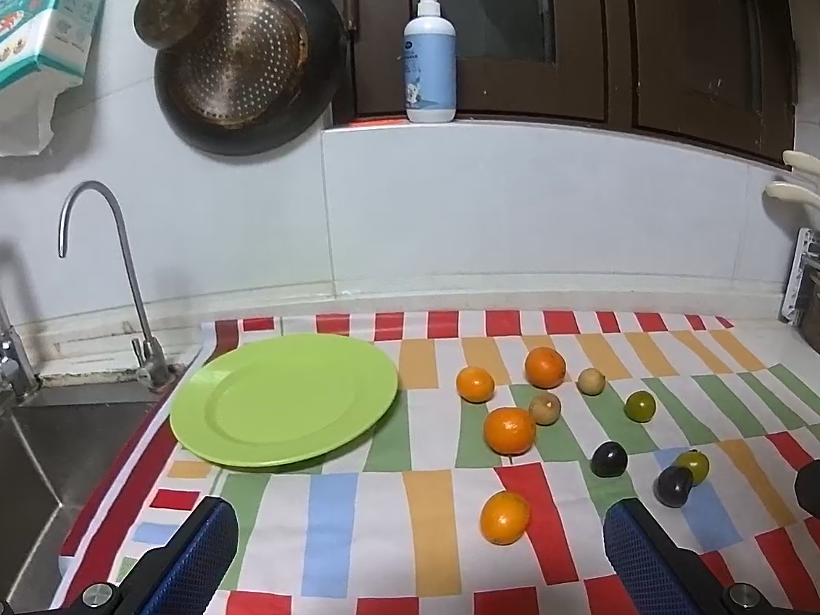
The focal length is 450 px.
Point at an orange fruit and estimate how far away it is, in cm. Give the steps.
Pixel: (507, 430)
Edge pixels: (483, 431), (535, 431)
Size in pixels = 535 − 483 = 52 px
True size ≈ 4.0 cm
Depth = focal length × true size ÷ size in pixels = 450 × 4.0 ÷ 52 = 34.6 cm
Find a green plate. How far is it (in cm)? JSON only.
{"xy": [282, 400], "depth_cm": 41.0}
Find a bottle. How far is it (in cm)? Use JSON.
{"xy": [431, 40], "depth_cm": 39.4}
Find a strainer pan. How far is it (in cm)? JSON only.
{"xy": [262, 76], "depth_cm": 36.4}
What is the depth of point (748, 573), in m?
0.216
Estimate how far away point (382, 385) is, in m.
0.409
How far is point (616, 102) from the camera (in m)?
0.486
